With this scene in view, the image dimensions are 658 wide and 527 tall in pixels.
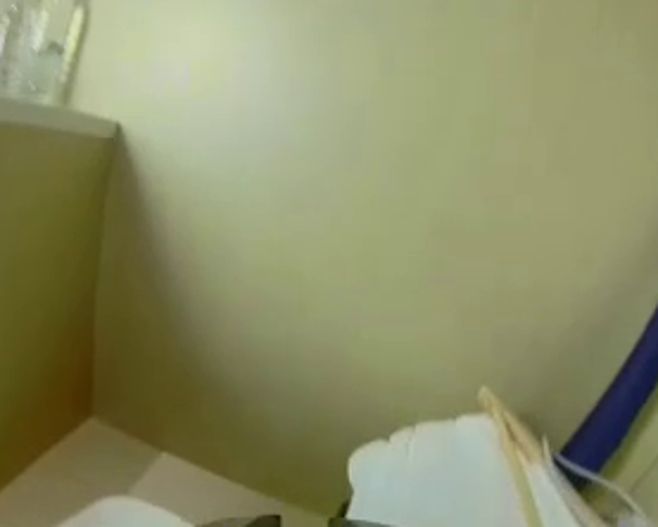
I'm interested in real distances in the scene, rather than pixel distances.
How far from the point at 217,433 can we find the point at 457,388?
0.41 meters

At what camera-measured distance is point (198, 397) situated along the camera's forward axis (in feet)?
1.82

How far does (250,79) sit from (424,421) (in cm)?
54.7

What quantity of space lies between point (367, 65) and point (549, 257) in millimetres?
342

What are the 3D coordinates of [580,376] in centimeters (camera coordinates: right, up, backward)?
(37.8, -15.3, -46.1)

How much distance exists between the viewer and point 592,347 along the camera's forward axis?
45.3 centimetres

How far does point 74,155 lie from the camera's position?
0.44 meters

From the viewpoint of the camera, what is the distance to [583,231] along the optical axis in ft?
1.44

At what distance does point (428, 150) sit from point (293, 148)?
17.2 cm

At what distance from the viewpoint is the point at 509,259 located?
1.502 ft

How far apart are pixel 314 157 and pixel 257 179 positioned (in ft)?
0.27

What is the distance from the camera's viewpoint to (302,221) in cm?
48.8

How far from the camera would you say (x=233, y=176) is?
49.1cm

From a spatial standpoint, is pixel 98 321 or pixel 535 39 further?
pixel 98 321

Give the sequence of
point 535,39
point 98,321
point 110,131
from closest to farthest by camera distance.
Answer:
point 535,39, point 110,131, point 98,321

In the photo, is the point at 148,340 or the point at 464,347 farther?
the point at 148,340

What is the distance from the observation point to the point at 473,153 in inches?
17.59

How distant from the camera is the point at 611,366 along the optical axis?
451 mm

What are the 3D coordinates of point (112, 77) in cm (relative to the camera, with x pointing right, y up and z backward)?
(-32.3, 30.0, -49.0)

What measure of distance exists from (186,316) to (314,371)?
8.59 inches

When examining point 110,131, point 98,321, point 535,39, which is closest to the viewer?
point 535,39

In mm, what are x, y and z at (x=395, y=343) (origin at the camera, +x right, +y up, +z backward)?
(95, -110, -494)
